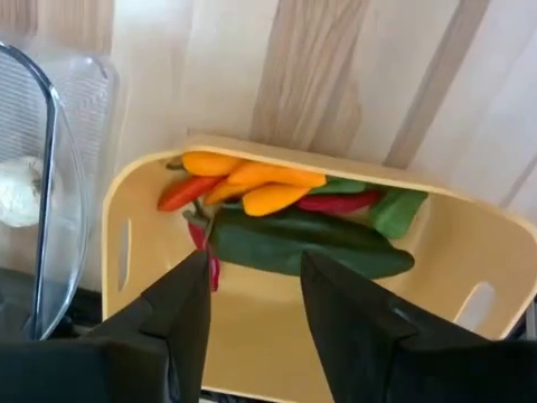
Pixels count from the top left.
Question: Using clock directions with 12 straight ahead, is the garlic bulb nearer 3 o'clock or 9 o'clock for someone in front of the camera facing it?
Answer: 3 o'clock.

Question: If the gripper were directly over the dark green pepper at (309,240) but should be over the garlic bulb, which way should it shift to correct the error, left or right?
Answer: Left.

